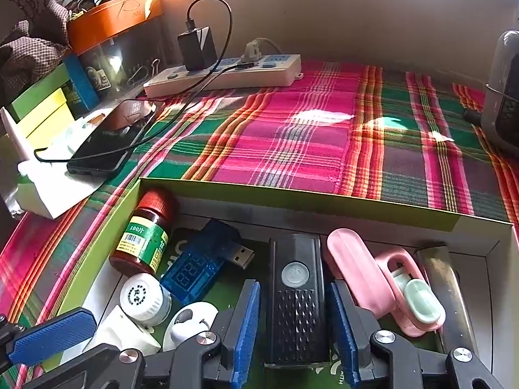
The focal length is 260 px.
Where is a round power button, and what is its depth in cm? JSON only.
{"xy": [294, 275], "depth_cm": 11.9}
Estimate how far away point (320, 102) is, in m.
0.270
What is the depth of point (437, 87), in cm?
29.6
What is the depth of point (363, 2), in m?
0.295
